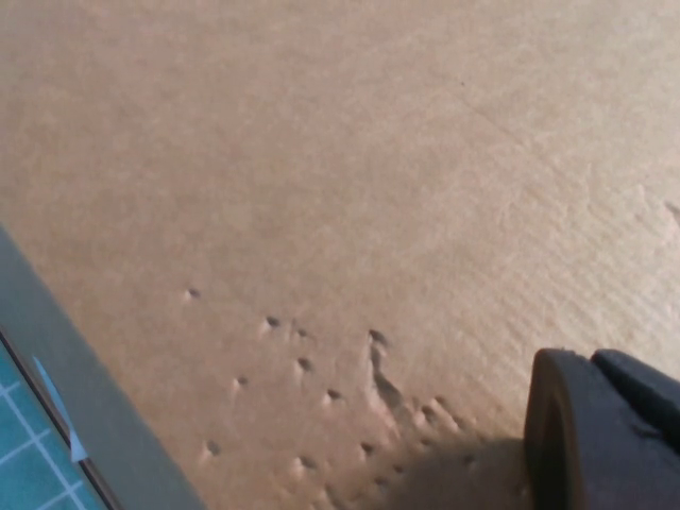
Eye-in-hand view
Question: How far from the camera would you say the spot at [618, 99] is? A rough figure will do. Spell it out.
Answer: nineteen centimetres

Question: How far back from the lens is the spot at [316, 160]? A rough figure will do. Spell it out.
Answer: sixteen centimetres

Question: How far away from the viewer does the spot at [163, 301] sit? A rough figure will do. Spell it out.
Answer: thirteen centimetres

Question: Say the depth of the spot at [288, 452]. A rough figure will do. Spell it out.
Answer: twelve centimetres

Question: Tell me the distance from the viewpoint to the spot at [117, 379]. A rough figure will do. Spell it out.
Answer: twelve centimetres

Question: I need the actual distance from the spot at [440, 321] to the spot at [316, 160], not the on-screen one. A rough figure will do. Spell it out.
Answer: five centimetres

Question: Order the spot at [440, 321] and the spot at [629, 186] by distance to the camera: which is closest?
Answer: the spot at [440, 321]

